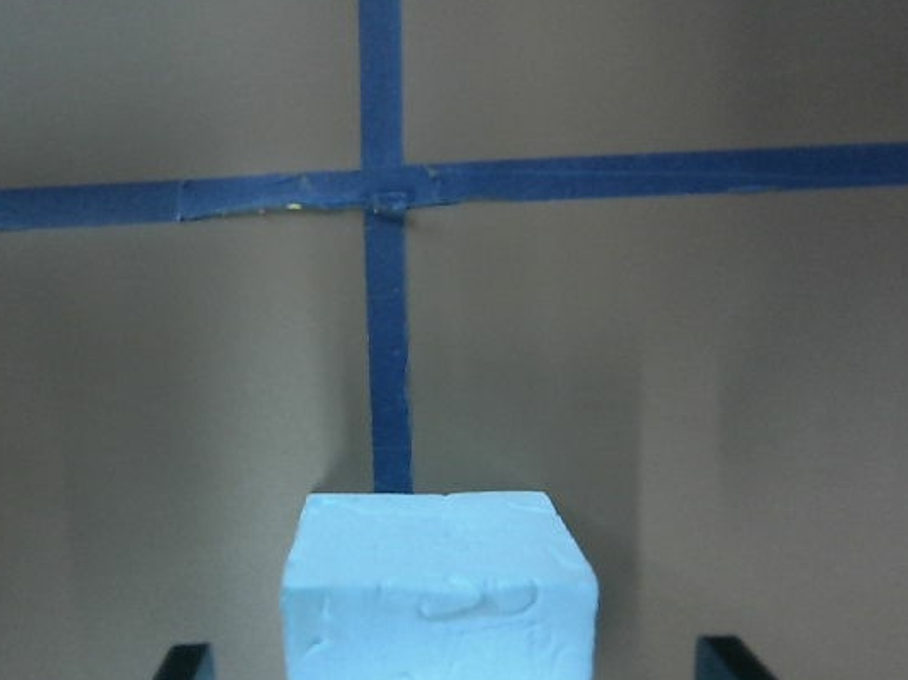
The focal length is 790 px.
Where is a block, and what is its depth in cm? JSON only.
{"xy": [439, 614], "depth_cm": 14.5}
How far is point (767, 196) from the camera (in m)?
0.19
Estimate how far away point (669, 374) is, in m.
0.20
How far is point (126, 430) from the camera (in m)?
0.20
